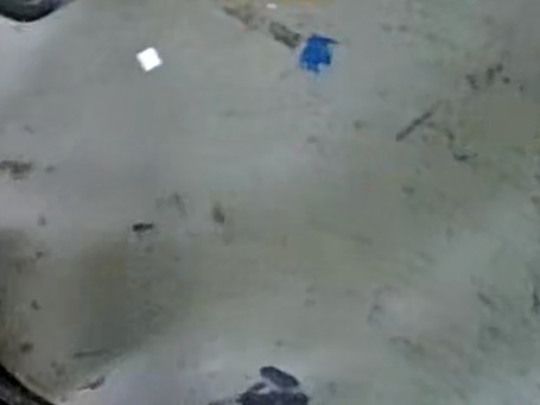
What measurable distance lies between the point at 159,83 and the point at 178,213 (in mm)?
194

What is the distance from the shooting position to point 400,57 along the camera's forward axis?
55.93 inches

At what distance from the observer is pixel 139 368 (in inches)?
50.97

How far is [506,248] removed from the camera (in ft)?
4.558

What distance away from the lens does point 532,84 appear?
142.1 cm

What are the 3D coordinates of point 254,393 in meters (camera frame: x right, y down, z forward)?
(-0.023, 0.273, 1.301)

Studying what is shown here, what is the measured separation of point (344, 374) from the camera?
4.380 feet

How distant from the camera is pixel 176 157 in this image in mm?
1352

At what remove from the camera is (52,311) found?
129.5 cm

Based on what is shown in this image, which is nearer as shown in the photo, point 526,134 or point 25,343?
point 25,343

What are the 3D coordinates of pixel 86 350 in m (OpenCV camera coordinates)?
(-0.267, 0.214, 1.294)

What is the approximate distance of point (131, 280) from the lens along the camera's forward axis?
132.2 cm

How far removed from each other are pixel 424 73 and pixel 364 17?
121 mm

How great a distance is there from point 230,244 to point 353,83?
11.80 inches

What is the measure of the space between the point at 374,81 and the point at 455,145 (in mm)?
152

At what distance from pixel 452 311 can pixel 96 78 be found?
2.050 ft

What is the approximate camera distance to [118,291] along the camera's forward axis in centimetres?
131.8

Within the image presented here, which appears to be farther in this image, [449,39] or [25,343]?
[449,39]

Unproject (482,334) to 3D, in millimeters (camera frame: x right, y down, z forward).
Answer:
(306, 194, 1376)

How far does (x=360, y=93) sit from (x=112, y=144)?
37.4 centimetres
